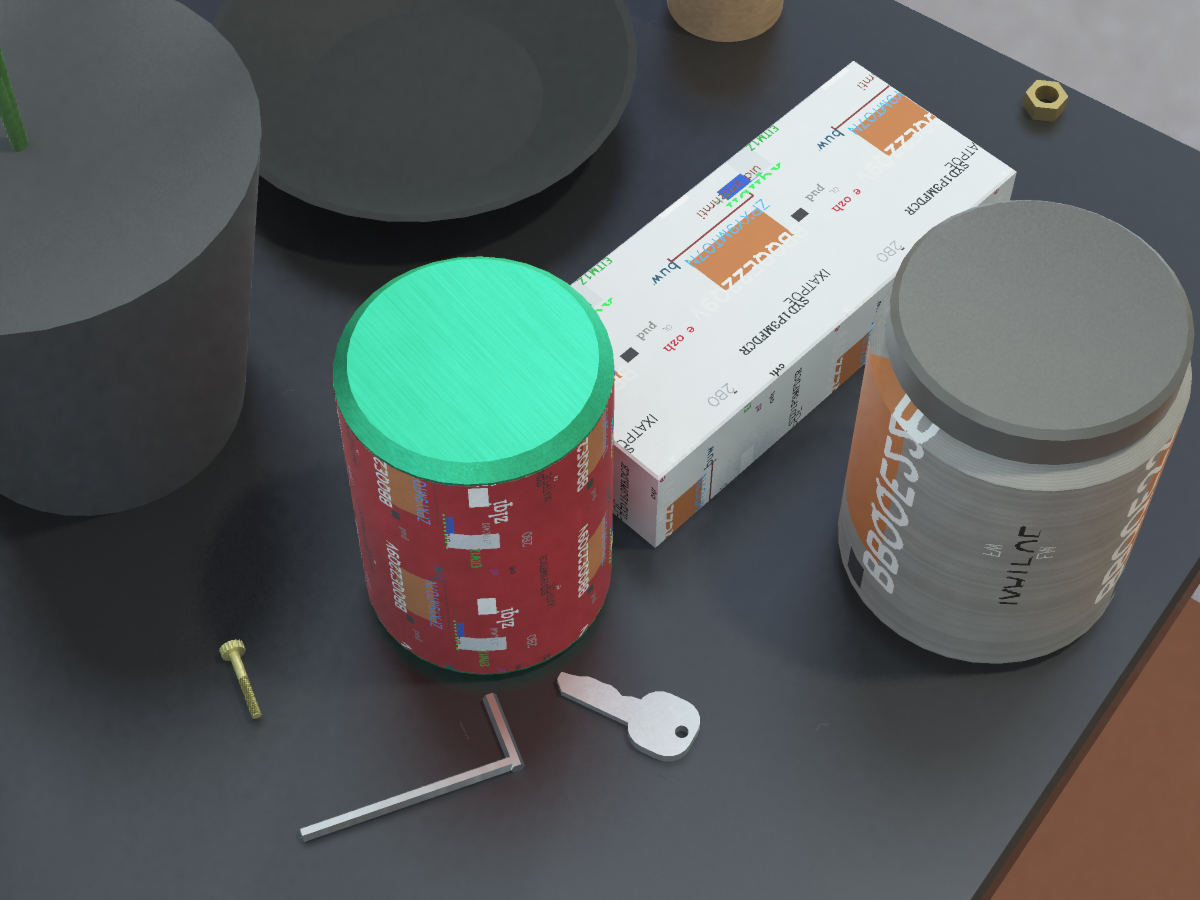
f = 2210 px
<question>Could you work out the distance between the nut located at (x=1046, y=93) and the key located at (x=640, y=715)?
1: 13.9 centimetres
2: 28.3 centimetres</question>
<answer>2</answer>
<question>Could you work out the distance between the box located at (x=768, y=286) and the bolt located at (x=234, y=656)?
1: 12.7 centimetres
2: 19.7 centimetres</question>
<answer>2</answer>
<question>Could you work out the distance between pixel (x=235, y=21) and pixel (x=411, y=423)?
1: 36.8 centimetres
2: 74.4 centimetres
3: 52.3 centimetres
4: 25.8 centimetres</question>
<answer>4</answer>
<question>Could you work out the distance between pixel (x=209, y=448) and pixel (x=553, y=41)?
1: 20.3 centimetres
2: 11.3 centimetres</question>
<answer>1</answer>
